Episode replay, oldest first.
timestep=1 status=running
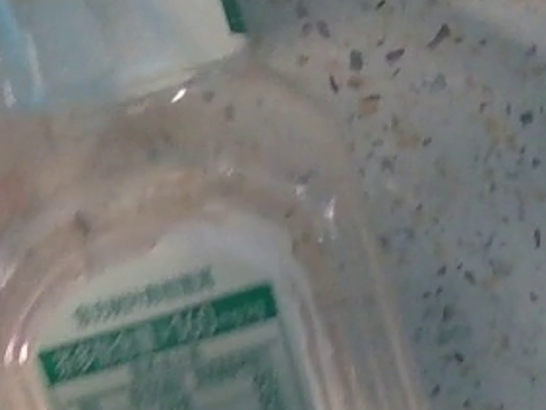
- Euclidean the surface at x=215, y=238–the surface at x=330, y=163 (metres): 0.060
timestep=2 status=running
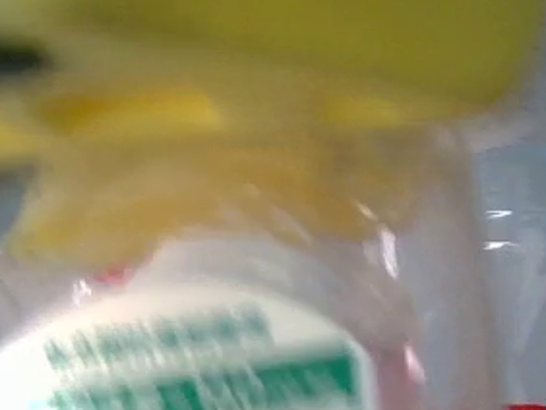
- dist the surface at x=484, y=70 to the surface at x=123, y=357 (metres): 0.035
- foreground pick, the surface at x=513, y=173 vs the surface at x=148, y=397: surface at x=148, y=397
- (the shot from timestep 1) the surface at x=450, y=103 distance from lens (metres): 0.144
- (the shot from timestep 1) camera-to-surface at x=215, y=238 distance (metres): 0.088
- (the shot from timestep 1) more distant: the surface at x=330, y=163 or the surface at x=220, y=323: surface at x=330, y=163
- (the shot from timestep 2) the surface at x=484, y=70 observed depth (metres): 0.055
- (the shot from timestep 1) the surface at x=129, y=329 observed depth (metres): 0.087
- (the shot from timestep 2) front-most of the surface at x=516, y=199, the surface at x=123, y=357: surface at x=123, y=357
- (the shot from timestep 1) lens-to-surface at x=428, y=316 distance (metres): 0.146
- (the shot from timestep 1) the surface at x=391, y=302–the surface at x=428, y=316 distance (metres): 0.008
